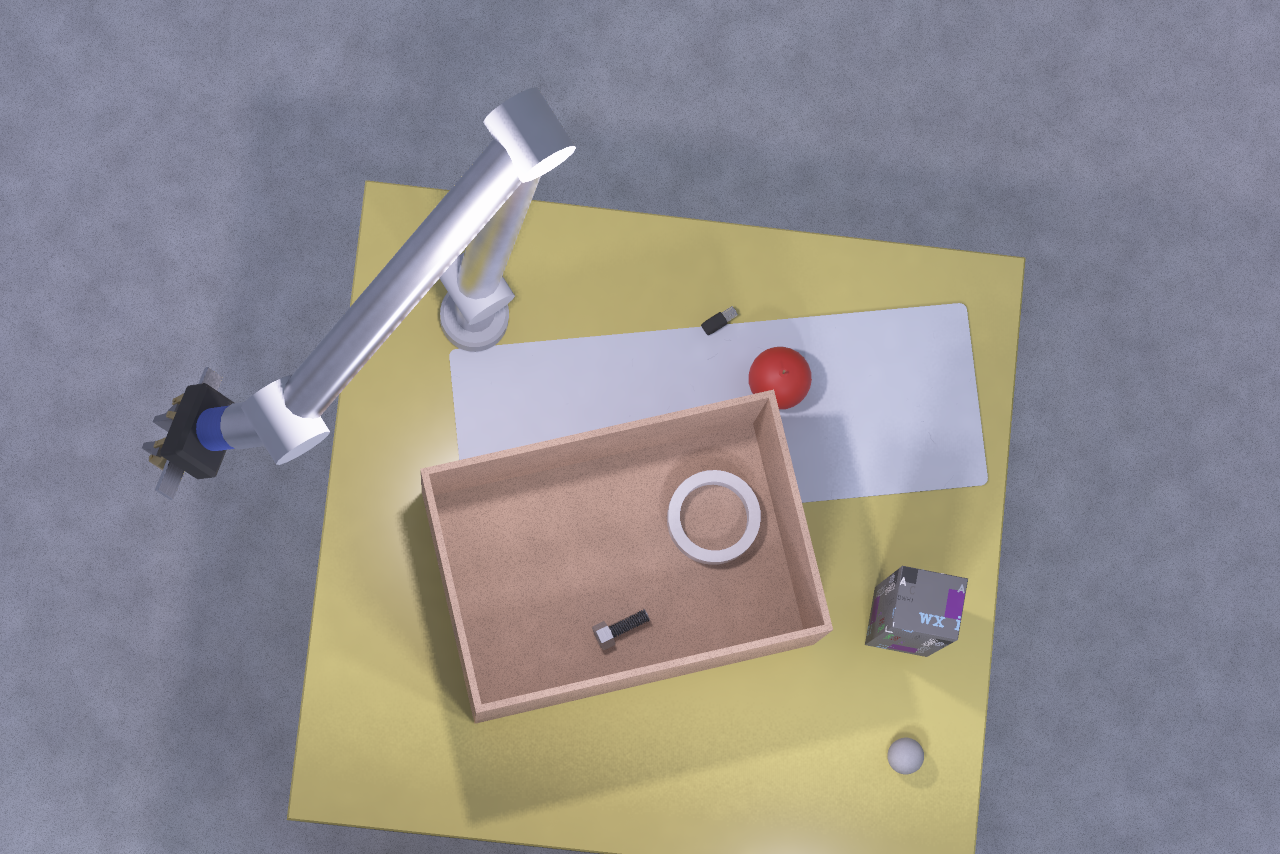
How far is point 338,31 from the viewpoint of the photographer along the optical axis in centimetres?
434.5

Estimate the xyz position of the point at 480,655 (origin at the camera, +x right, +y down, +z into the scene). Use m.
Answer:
(-0.173, 0.248, 3.277)

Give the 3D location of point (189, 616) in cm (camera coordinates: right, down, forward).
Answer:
(-62.6, 26.3, 419.6)

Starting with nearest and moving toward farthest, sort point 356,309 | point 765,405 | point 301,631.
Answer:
point 356,309, point 765,405, point 301,631

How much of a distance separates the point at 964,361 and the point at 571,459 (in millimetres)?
458

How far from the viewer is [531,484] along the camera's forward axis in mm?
3311

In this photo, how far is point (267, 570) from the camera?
4.213m

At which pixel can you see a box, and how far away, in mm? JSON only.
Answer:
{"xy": [916, 611], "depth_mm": 3113}

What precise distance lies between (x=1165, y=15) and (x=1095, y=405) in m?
0.593

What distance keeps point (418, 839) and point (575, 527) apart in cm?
100.3

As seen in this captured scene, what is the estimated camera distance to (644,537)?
3310mm

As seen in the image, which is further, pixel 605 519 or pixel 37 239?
pixel 37 239

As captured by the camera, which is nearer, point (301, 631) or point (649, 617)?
point (649, 617)

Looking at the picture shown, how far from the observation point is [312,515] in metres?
4.230

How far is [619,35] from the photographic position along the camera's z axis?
437.1 cm

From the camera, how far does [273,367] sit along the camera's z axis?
426.0cm

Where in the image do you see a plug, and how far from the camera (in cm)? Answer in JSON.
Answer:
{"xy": [718, 320], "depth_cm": 334.4}

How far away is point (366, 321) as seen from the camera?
2.717 m

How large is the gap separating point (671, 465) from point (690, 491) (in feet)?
0.131
